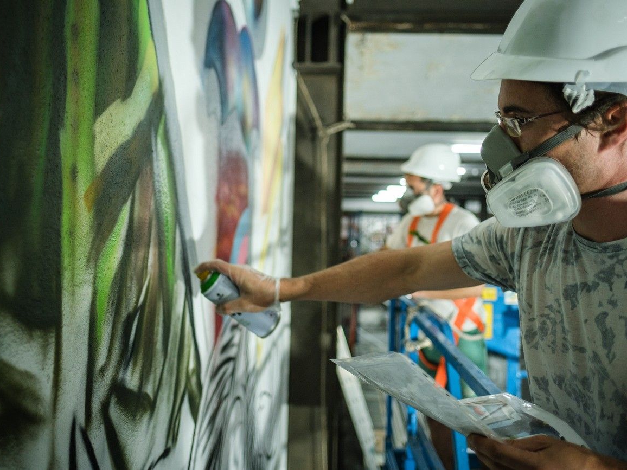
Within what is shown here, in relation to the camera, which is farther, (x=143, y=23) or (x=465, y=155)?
(x=465, y=155)

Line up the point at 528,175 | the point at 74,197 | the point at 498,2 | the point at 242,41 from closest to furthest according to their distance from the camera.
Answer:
the point at 74,197
the point at 528,175
the point at 242,41
the point at 498,2

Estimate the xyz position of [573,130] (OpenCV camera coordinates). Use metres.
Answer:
(0.61, -0.25, 1.20)

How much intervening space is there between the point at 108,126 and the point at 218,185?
2.54 ft

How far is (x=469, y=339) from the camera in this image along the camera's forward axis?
13.4ft

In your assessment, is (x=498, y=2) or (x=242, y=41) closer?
(x=242, y=41)

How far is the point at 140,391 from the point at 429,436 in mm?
3144

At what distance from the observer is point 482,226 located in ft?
5.35

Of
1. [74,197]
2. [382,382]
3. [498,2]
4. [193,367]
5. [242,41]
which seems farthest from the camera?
[498,2]

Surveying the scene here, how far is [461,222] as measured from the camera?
13.4 ft

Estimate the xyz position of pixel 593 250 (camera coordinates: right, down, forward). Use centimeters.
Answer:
(68, 4, 124)

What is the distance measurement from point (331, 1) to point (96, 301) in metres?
3.42

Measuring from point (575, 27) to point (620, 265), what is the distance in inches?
22.0

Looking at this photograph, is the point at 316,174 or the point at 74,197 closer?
the point at 74,197

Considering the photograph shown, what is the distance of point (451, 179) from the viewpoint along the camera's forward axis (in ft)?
15.6

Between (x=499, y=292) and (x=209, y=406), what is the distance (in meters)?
3.98

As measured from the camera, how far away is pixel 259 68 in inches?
91.6

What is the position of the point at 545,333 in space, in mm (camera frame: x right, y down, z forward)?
(624, 265, 1363)

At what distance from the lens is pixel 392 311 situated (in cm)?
426

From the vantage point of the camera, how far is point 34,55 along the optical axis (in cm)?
70

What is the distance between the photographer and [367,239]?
20519 mm

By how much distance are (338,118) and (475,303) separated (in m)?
1.88

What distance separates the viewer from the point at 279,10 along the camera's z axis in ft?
9.29
